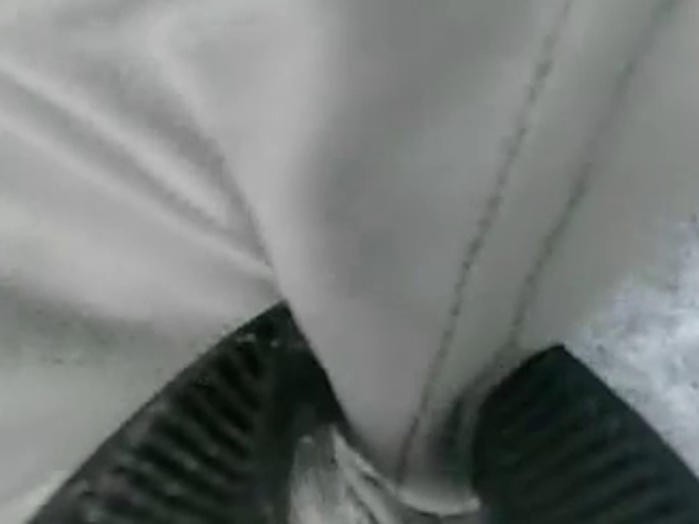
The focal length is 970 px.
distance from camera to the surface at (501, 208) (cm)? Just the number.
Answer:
10.5
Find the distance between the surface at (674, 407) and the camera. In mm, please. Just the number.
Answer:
121
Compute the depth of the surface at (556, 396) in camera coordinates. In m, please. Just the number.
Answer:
0.108
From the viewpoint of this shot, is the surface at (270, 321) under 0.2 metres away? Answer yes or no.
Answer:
Yes.
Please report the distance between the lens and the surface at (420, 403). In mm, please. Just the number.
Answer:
122
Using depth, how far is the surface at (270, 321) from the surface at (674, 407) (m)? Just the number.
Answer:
0.052
